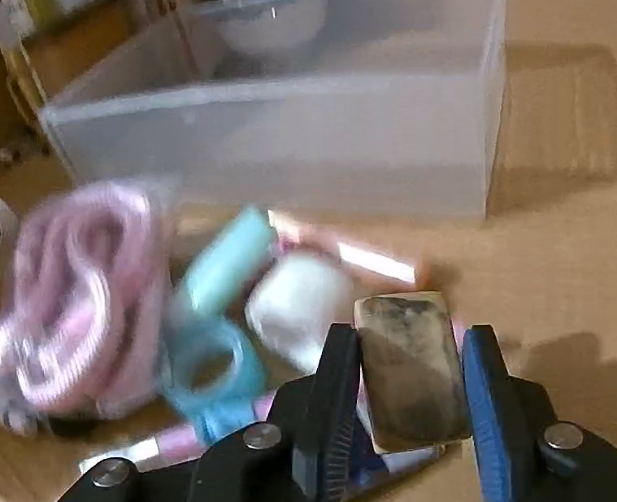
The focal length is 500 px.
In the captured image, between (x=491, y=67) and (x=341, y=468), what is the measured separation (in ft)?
0.526

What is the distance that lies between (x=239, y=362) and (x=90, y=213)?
0.108m

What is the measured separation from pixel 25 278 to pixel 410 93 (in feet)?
0.589

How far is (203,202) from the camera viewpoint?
0.274m

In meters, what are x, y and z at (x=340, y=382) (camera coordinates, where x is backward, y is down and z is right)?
(-0.094, 0.025, 0.005)

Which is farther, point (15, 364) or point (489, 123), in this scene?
point (489, 123)

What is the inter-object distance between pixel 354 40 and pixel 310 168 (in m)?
0.152

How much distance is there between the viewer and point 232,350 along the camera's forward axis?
0.185 metres

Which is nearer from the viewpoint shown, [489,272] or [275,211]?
[489,272]

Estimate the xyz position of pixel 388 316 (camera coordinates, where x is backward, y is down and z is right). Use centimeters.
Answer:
(-12.4, 1.7, 2.0)

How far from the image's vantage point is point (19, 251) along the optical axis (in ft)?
0.688

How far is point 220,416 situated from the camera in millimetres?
157

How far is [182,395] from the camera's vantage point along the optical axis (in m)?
0.173

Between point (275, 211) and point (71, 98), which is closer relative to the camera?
point (275, 211)

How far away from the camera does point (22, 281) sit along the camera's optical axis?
0.197 m

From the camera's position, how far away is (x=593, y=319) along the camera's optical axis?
15.9 centimetres

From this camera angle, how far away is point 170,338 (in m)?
0.190

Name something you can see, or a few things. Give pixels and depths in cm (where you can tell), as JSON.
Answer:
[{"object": "dirty white eraser", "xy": [412, 378], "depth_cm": 11.6}, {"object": "blue tape ring", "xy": [213, 370]}, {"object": "mint tube", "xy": [229, 264], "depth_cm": 19.6}, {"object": "white roll", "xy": [298, 301], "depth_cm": 16.2}]
